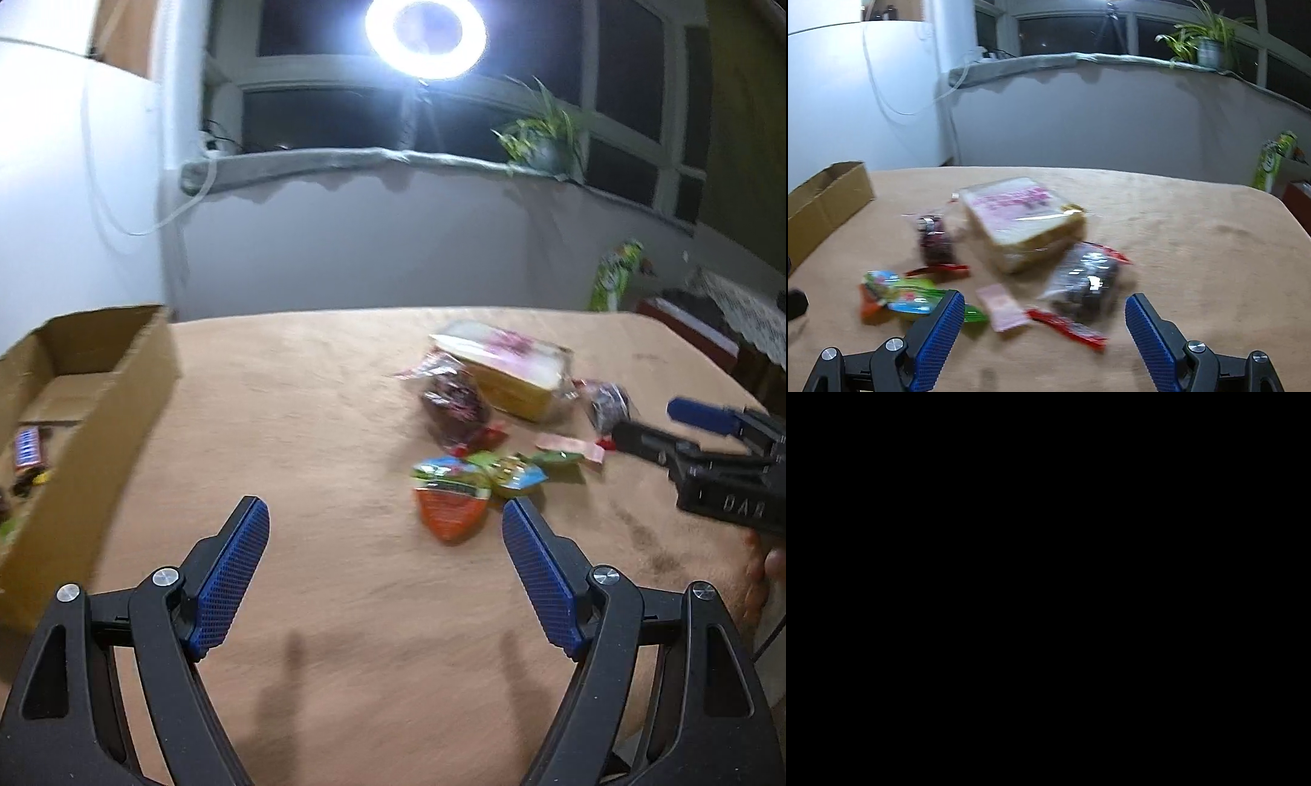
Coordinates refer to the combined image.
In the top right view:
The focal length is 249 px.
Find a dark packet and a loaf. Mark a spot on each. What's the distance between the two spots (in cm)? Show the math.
Dark packet: pixel (1081, 285), depth: about 15.4 cm
Loaf: pixel (1025, 221), depth: about 20.2 cm
Difference across the image: about 5.7 cm
Depth difference = 20.2 - 15.4 = 4.8 cm
Total distance = sqrt(difference across the image^2 + depth difference^2) = sqrt(5.7^2 + 4.8^2) = 7.5 cm
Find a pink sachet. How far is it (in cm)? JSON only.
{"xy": [1001, 307], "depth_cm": 16.1}
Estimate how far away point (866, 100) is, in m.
0.431
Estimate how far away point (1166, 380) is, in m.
0.064
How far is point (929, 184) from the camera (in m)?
0.353
